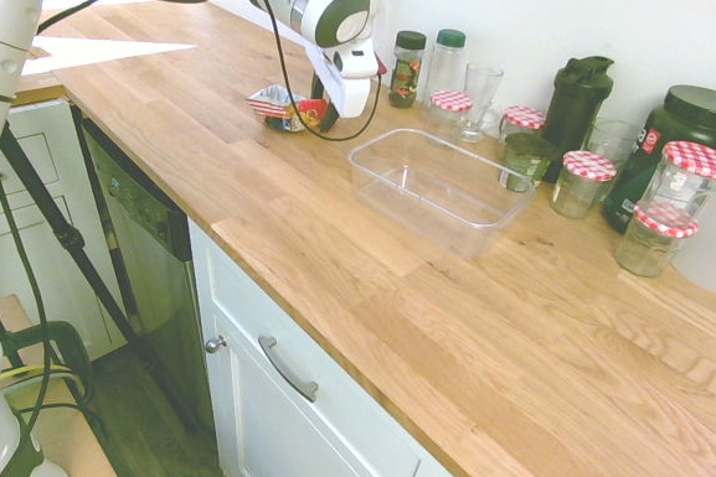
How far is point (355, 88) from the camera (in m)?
0.802
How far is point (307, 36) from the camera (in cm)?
70.3
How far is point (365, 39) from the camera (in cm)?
79.4
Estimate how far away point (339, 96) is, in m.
0.833
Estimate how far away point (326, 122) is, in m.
0.916
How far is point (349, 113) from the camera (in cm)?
83.3
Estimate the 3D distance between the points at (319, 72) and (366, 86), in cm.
12.6
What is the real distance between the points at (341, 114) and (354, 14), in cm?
18.3
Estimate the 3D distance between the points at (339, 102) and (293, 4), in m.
0.194
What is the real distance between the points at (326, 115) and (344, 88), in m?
0.118
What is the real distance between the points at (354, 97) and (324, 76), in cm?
9.9
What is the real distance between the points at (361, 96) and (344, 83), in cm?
3.9
